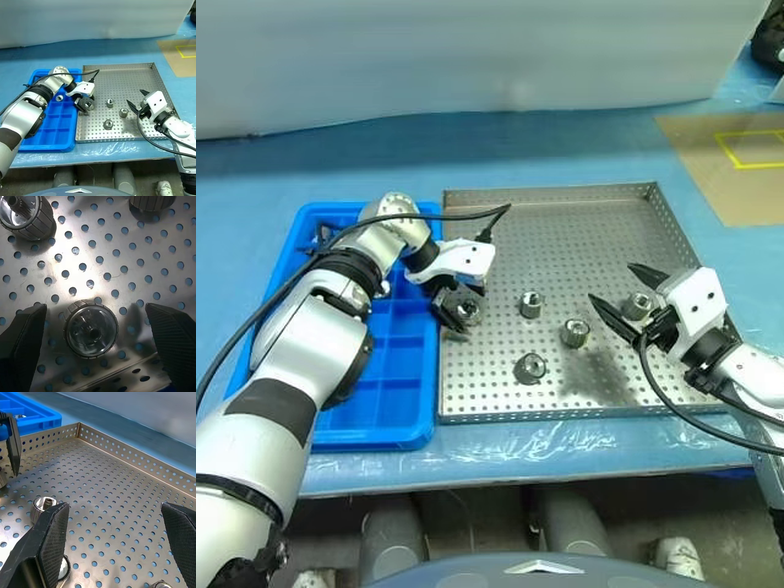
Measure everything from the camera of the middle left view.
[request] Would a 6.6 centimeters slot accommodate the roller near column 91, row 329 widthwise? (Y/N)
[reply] Y.
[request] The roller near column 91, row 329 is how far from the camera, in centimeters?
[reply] It's 9.3 centimeters away.
